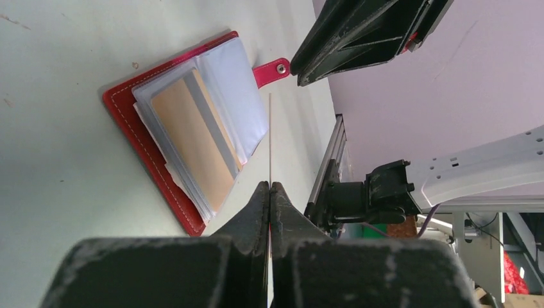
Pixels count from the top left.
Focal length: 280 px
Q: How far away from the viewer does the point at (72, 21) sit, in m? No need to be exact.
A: 0.13m
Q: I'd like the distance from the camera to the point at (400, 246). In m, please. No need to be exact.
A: 0.03m
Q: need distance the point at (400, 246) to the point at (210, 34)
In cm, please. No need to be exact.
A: 23cm
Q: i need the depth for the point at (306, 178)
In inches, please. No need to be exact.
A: 17in
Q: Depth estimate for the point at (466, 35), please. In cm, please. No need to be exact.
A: 57cm
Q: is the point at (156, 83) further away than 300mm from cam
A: no
